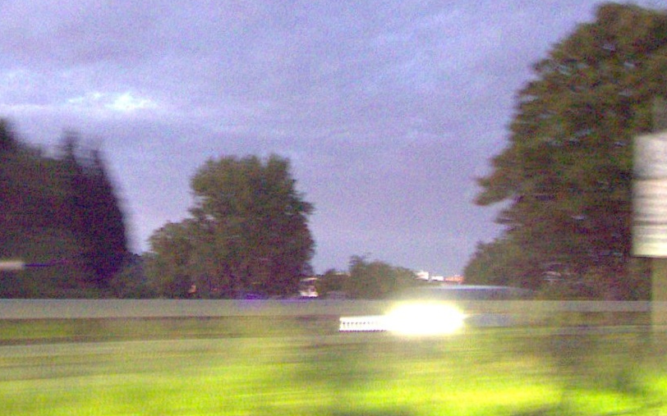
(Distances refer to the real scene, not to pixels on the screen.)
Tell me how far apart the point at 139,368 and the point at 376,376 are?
2.94 meters

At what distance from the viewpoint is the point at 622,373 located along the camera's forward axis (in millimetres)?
11078

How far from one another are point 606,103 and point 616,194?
3644 mm

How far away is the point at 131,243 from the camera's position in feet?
96.8

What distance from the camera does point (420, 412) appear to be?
8288 mm

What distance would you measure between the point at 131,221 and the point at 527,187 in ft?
58.7

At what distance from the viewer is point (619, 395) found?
1041 cm

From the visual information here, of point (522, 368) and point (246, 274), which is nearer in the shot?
point (522, 368)

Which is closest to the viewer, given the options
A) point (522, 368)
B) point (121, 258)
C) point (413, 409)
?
point (413, 409)

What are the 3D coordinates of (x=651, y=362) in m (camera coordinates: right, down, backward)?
(4.30, 2.10, -12.28)

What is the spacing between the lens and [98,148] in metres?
29.9

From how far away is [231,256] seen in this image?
7453 cm

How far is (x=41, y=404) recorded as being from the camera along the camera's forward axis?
6730 mm

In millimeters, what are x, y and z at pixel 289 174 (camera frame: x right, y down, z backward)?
(-4081, -2852, -72978)

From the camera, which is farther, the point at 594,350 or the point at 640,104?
the point at 640,104

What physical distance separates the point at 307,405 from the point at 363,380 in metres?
1.10

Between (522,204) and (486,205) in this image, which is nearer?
(522,204)

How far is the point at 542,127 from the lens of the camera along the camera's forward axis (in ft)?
134

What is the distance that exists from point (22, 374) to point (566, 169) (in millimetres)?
33267

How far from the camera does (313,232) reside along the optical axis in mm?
75645

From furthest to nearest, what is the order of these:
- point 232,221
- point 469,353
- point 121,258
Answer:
1. point 232,221
2. point 121,258
3. point 469,353

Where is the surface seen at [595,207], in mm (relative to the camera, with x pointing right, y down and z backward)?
(10552, 85, -36805)

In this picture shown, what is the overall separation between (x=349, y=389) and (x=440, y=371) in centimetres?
116
